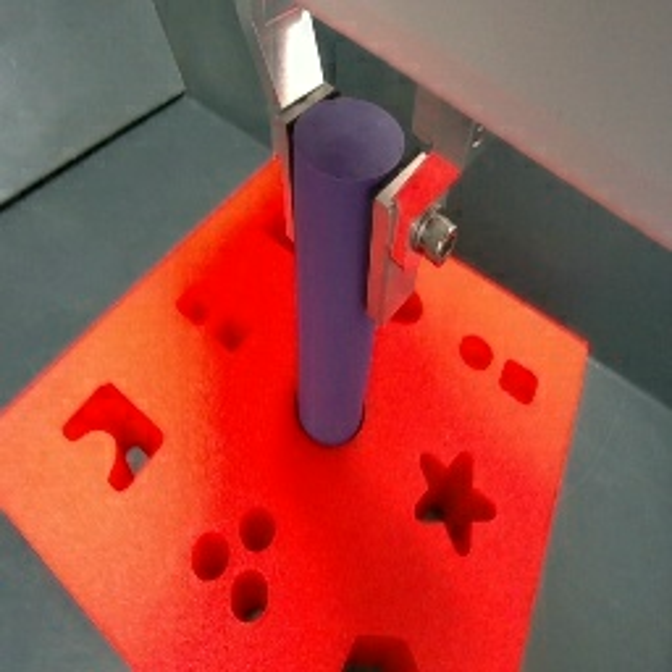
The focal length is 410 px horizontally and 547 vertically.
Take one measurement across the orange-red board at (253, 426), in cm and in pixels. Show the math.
Real size ≈ 25.0 cm
Opposite edges: (41, 380), (554, 492)
Size in the image = √((554 − 41)² + (492 − 380)²) = 525 px
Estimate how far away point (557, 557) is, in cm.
22.8
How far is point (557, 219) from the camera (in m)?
0.29
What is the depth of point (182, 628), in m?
0.15
